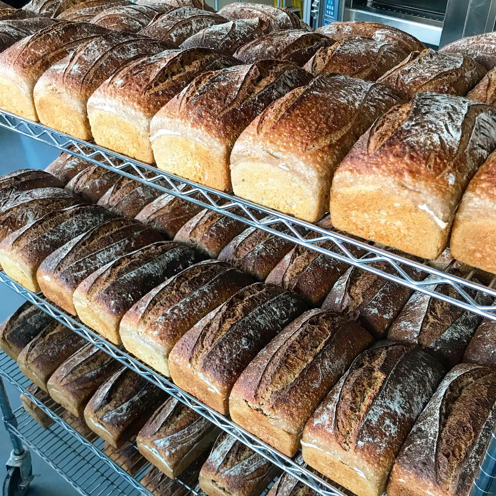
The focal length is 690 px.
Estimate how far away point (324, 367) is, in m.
0.876
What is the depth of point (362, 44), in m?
1.008
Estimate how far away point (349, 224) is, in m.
0.760
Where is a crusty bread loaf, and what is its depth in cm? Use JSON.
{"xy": [305, 143], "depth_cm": 76.1}
